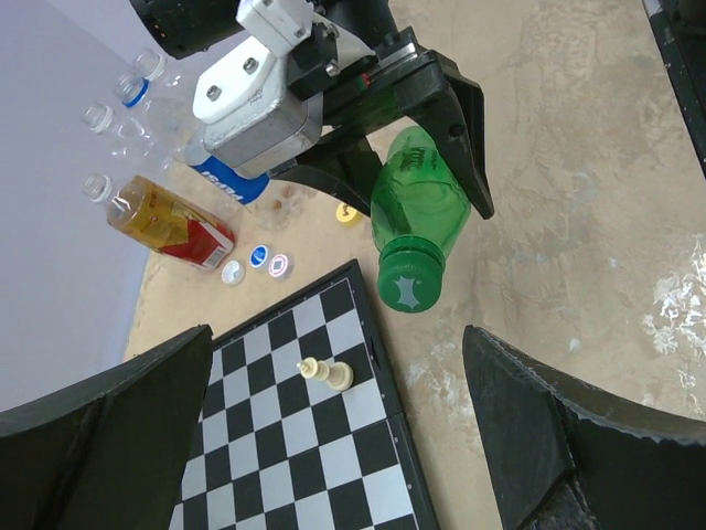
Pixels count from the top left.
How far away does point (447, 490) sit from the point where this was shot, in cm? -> I'd say 33.1 cm.
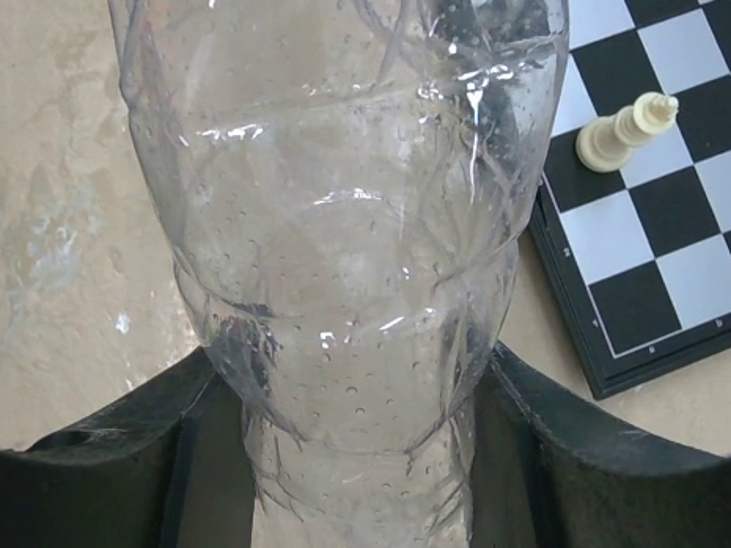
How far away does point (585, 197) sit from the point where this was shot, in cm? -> I'd say 28.9 cm.
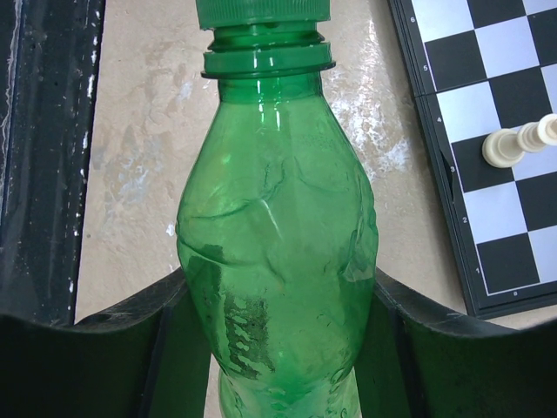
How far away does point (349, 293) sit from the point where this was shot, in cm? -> I'd say 9.0 cm.
